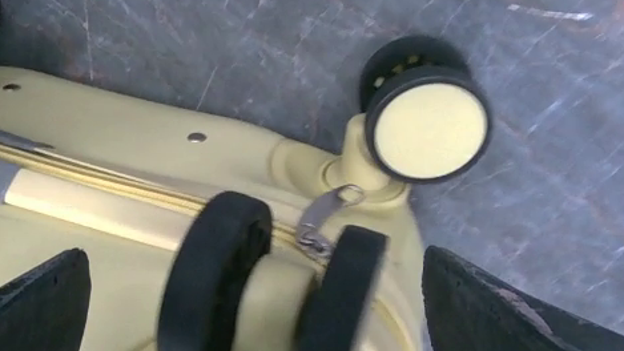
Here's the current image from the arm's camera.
<question>Could you estimate how far the twin black caster seen at (226, 243) is from the fingertips of the gripper?</question>
<answer>0.9 centimetres</answer>
